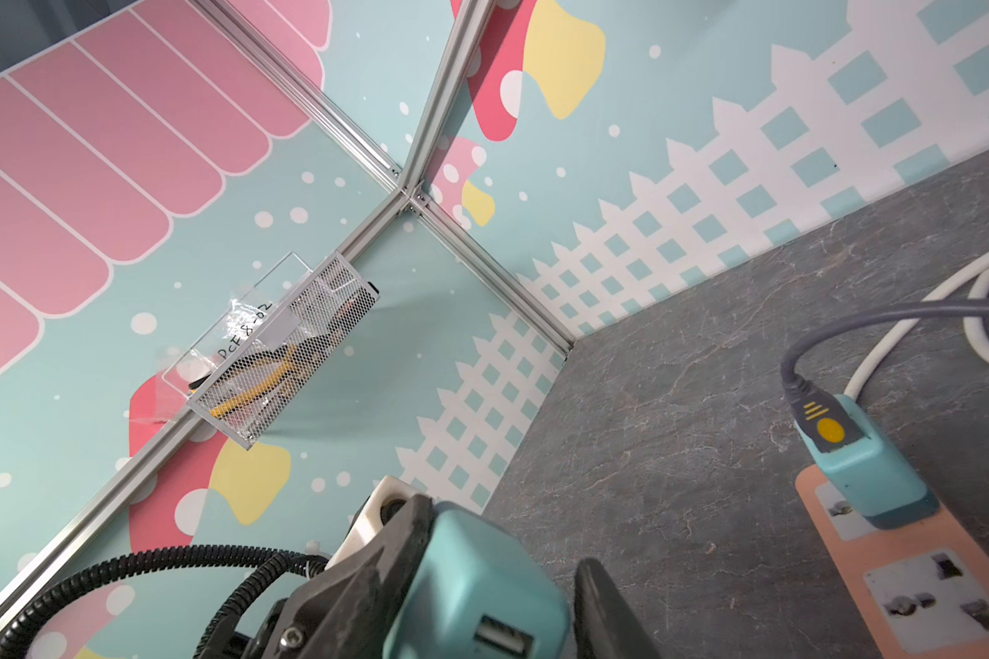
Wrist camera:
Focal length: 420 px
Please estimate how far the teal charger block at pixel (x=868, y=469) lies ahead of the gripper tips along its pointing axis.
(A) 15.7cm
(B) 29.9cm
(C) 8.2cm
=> (C) 8.2cm
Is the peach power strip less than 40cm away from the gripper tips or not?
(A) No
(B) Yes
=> (B) Yes
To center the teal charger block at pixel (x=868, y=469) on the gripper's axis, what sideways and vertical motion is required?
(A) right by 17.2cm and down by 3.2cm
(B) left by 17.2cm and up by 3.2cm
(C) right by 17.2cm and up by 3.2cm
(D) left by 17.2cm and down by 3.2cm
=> (A) right by 17.2cm and down by 3.2cm
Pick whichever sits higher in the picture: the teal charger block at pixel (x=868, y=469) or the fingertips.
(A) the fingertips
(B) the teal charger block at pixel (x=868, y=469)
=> (B) the teal charger block at pixel (x=868, y=469)
